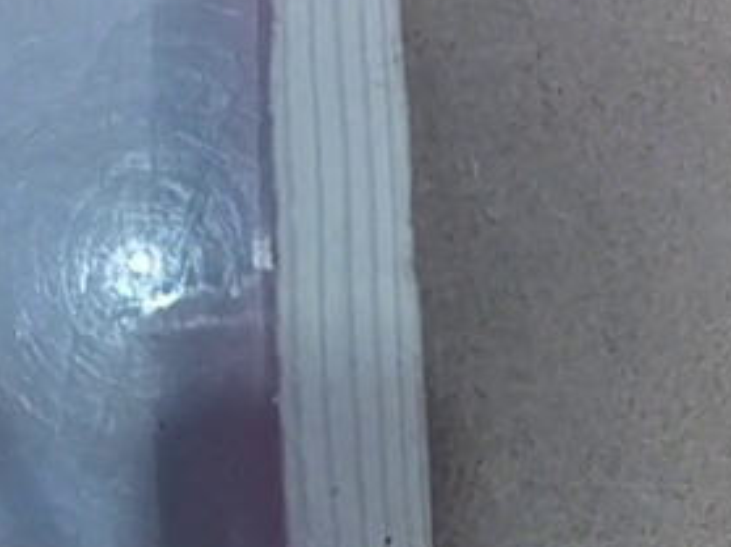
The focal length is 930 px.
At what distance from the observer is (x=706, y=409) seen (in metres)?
0.105

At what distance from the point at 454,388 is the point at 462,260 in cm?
1.4

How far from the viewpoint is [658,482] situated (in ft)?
0.338

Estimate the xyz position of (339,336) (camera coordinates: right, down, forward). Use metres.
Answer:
(-0.003, 0.006, 0.092)

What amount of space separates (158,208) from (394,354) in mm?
34

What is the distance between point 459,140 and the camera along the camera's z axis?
0.105 metres

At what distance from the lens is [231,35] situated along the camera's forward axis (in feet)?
0.363

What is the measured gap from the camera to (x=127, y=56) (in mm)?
108

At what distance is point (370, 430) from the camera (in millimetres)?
91

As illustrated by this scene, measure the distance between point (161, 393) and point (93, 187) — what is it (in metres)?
0.025

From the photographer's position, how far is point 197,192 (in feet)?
0.352

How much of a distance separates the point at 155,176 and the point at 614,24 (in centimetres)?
5.9

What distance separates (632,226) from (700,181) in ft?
0.037

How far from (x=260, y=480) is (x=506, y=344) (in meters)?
0.032

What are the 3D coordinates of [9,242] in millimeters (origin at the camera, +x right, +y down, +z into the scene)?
(-42, -4, 103)

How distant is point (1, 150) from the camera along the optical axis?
104 mm

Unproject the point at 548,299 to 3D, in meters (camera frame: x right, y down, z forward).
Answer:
(0.021, 0.003, 0.104)

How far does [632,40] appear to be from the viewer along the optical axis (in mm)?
110
